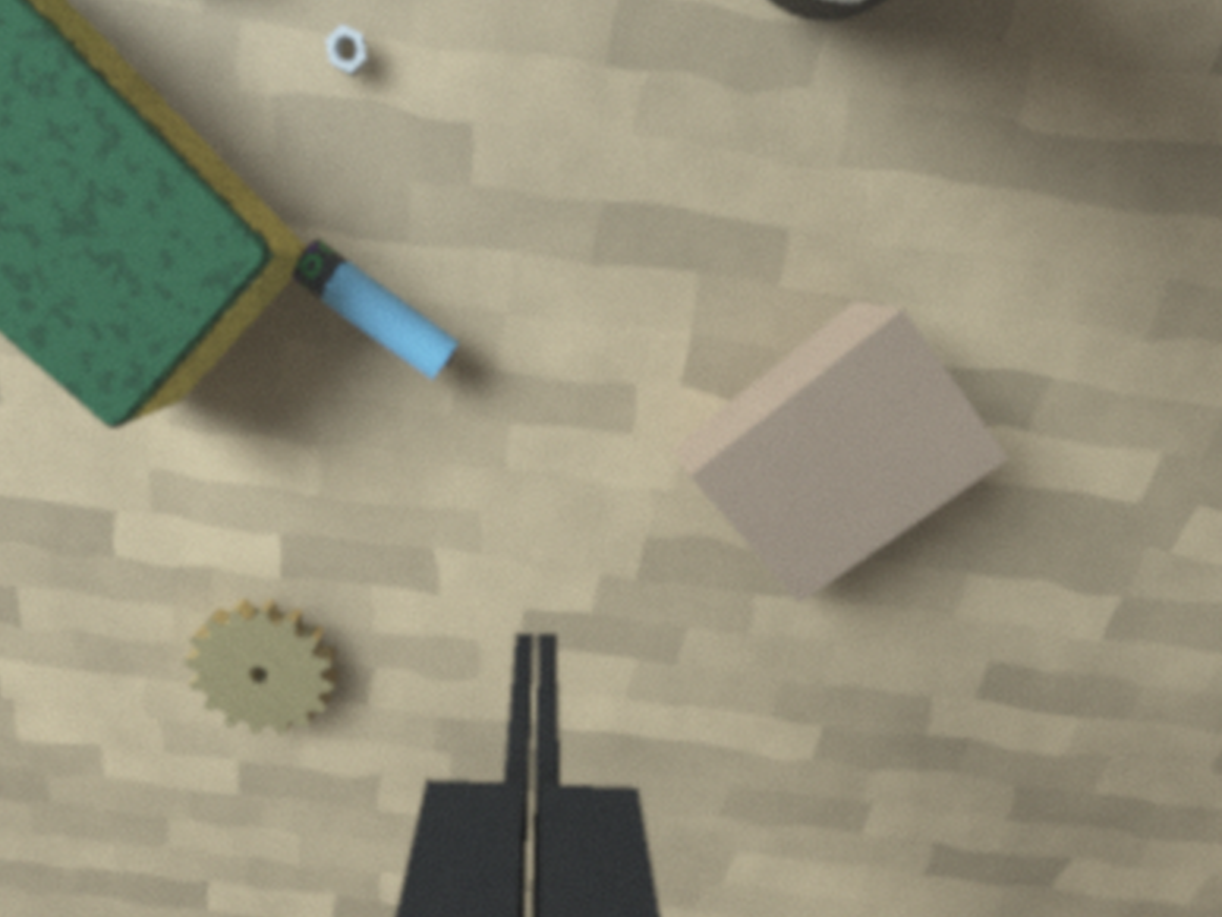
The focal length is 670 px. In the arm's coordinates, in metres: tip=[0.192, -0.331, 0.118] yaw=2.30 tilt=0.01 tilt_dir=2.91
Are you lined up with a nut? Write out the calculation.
Nut: at (360, 51)
Spot straight below the gripper: (537, 530)
Error right in the picture ~ -0.050 m
Error up in the picture ~ 0.139 m
Picture right, in the arm's axes = (cos(yaw), sin(yaw)) = (cos(2.30), sin(2.30)) = (-0.666, 0.746)
Picture up, in the arm's axes = (-sin(yaw), cos(yaw)) = (-0.746, -0.666)
Move = error right * picture right + error up * picture up = -0.050 * (-0.666, 0.746) + 0.139 * (-0.746, -0.666) = (-0.070, -0.130) m
New position = tip + move = (0.192, -0.331) + (-0.070, -0.130) = (0.122, -0.461) m
Distance to move = sqrt((-0.070)**2 + (-0.130)**2) = 0.148 m
Lined up (within 0.02 m)? 0.148 >= 0.02, so no
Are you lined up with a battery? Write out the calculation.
Battery: at (373, 307)
Spot straight below the gripper: (537, 530)
Error right in the picture ~ -0.048 m
Error up in the picture ~ 0.074 m
Picture right, in the arm's axes = (cos(yaw), sin(yaw)) = (cos(2.30), sin(2.30)) = (-0.666, 0.746)
Picture up, in the arm's axes = (-sin(yaw), cos(yaw)) = (-0.746, -0.666)
Move = error right * picture right + error up * picture up = -0.048 * (-0.666, 0.746) + 0.074 * (-0.746, -0.666) = (-0.023, -0.085) m
New position = tip + move = (0.192, -0.331) + (-0.023, -0.085) = (0.169, -0.416) m
Distance to move = sqrt((-0.023)**2 + (-0.085)**2) = 0.088 m
Lined up (within 0.02 m)? 0.088 >= 0.02, so no
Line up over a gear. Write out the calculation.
Gear: at (262, 666)
Spot straight below the gripper: (537, 530)
Error right in the picture ~ -0.098 m
Error up in the picture ~ -0.052 m
Picture right, in the arm's axes = (cos(yaw), sin(yaw)) = (cos(2.30), sin(2.30)) = (-0.666, 0.746)
Picture up, in the arm's axes = (-sin(yaw), cos(yaw)) = (-0.746, -0.666)
Move = error right * picture right + error up * picture up = -0.098 * (-0.666, 0.746) + (-0.052) * (-0.746, -0.666) = (0.104, -0.038) m
New position = tip + move = (0.192, -0.331) + (0.104, -0.038) = (0.296, -0.369) m
Distance to move = sqrt(0.104**2 + (-0.038)**2) = 0.111 m
Lined up already (within 0.02 m)? 0.111 >= 0.02, so no
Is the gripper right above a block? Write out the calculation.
Block: at (839, 449)
Spot straight below the gripper: (537, 530)
Error right in the picture ~ 0.084 m
Error up in the picture ~ 0.039 m
Picture right, in the arm's axes = (cos(yaw), sin(yaw)) = (cos(2.30), sin(2.30)) = (-0.666, 0.746)
Picture up, in the arm's axes = (-sin(yaw), cos(yaw)) = (-0.746, -0.666)
Move = error right * picture right + error up * picture up = 0.084 * (-0.666, 0.746) + 0.039 * (-0.746, -0.666) = (-0.085, 0.037) m
New position = tip + move = (0.192, -0.331) + (-0.085, 0.037) = (0.107, -0.294) m
Distance to move = sqrt((-0.085)**2 + 0.037**2) = 0.093 m
Lined up (within 0.02 m)? 0.093 >= 0.02, so no
